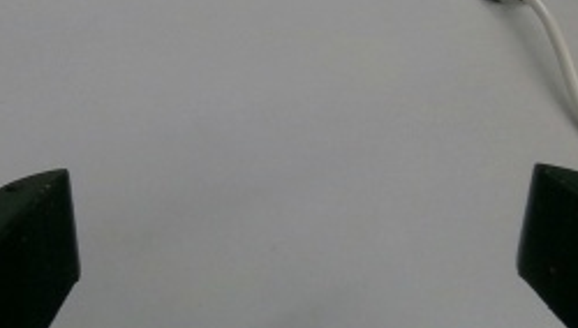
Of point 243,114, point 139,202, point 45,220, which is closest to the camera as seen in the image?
point 45,220

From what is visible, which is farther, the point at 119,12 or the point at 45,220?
the point at 119,12

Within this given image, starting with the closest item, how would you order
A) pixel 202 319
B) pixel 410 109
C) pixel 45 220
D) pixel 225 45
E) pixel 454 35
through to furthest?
1. pixel 45 220
2. pixel 202 319
3. pixel 410 109
4. pixel 225 45
5. pixel 454 35

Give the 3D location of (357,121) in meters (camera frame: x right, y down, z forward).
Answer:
(0.033, -0.021, 0.248)

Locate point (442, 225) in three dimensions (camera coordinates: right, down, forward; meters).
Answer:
(0.061, 0.024, 0.207)

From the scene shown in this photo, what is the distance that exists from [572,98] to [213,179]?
0.195 m

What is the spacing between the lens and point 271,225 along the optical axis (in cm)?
19.4

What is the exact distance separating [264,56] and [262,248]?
0.130 m

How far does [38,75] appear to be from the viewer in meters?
0.241

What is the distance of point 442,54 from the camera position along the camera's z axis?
30.7 centimetres

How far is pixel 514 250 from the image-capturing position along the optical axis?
20.3 centimetres

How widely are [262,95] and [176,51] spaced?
0.058 meters

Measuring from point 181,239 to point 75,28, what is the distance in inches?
6.33

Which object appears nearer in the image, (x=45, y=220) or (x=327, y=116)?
(x=45, y=220)

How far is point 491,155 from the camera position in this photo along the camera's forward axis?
0.244m

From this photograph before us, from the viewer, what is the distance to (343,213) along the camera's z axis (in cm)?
20.4

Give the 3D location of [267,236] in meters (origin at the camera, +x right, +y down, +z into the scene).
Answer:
(-0.009, 0.028, 0.191)

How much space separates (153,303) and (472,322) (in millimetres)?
108

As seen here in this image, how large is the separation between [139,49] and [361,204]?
14.9cm

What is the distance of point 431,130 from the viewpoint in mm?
251

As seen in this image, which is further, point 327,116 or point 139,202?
point 327,116

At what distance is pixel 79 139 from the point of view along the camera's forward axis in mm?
213

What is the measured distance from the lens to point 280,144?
0.751 feet
